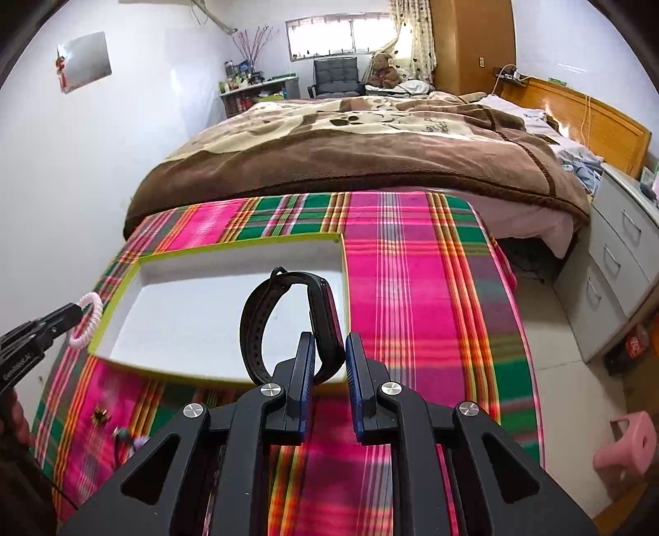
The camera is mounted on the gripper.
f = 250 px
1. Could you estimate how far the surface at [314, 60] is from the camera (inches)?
The camera is 76.4 inches from the surface at [314, 60].
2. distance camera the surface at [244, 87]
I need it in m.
The depth is 1.962 meters.
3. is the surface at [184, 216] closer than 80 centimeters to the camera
yes
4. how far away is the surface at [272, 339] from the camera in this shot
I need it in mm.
Roughly 212 millimeters from the viewpoint.
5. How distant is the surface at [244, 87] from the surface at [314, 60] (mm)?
Roughly 784 millimeters in a straight line.
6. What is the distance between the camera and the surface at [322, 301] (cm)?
I'd estimate 12.7 centimeters.
